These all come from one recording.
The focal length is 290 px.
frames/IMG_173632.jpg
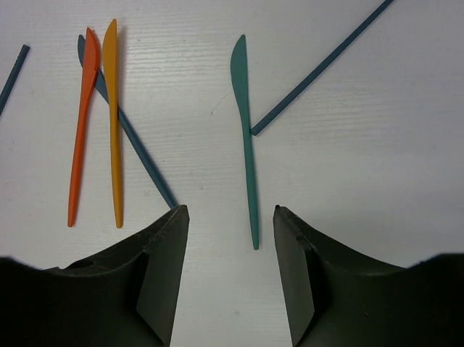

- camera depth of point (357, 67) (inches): 9.2
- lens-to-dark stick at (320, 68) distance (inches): 9.2
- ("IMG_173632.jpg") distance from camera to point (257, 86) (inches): 9.6
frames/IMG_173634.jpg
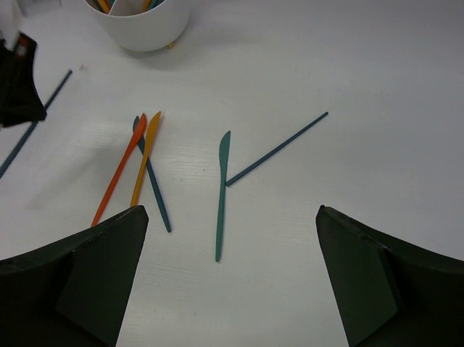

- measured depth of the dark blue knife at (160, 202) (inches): 16.0
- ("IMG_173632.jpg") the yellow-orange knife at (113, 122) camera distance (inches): 10.1
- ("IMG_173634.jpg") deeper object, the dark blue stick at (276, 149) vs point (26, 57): dark blue stick at (276, 149)
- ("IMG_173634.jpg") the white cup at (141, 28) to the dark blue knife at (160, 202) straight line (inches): 9.8
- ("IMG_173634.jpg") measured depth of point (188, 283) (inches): 15.0
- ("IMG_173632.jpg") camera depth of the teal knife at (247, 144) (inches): 9.9
